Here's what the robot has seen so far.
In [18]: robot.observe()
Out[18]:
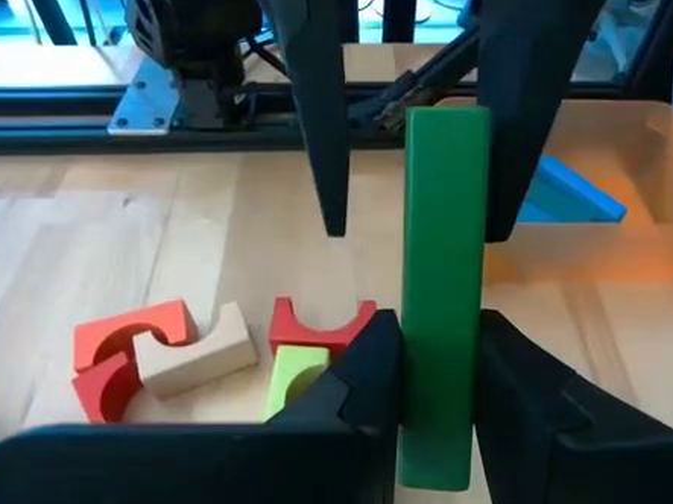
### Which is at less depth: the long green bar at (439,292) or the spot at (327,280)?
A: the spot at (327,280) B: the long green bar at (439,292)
B

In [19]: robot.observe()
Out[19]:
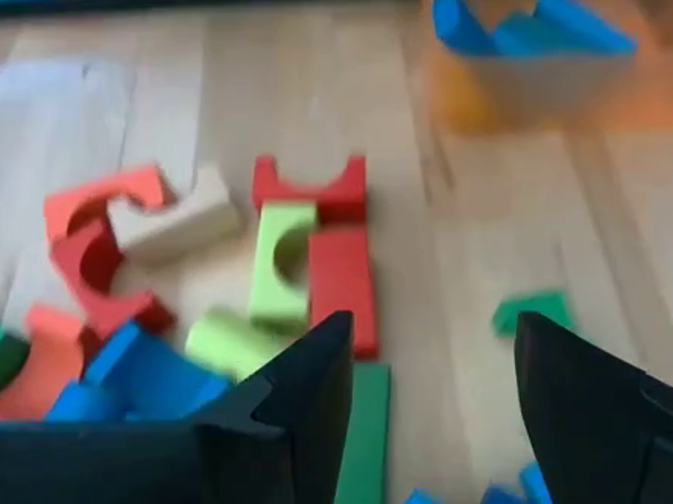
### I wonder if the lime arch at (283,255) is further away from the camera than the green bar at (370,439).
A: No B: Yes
B

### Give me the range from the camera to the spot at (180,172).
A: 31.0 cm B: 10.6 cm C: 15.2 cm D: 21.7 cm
A

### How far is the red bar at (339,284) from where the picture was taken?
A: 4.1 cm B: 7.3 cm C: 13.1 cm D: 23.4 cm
D

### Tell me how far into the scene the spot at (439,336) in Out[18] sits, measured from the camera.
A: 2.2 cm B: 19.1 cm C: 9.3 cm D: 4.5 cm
C

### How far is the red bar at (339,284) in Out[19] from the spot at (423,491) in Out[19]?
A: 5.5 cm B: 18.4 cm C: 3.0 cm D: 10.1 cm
D

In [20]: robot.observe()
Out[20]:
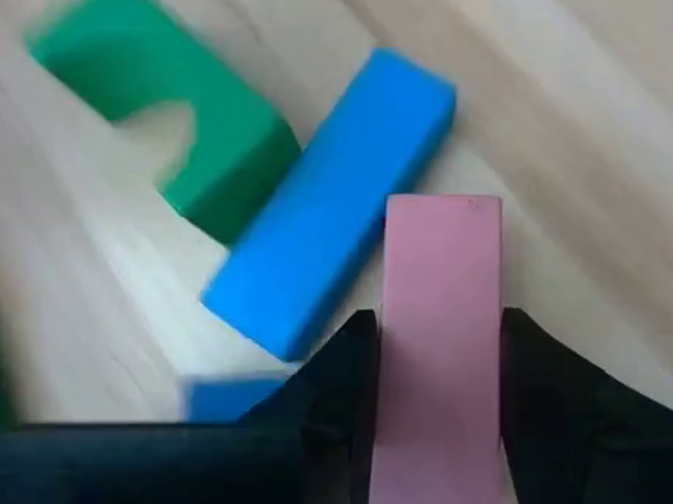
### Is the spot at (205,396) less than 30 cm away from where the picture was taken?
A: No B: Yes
B

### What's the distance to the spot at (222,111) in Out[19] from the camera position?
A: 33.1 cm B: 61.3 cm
A

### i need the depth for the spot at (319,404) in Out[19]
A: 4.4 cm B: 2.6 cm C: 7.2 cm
C

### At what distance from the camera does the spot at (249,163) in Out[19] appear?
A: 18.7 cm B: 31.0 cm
B

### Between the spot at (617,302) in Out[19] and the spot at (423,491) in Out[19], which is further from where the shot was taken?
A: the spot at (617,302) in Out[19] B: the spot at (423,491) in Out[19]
A

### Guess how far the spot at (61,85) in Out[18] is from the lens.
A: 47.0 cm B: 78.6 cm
A

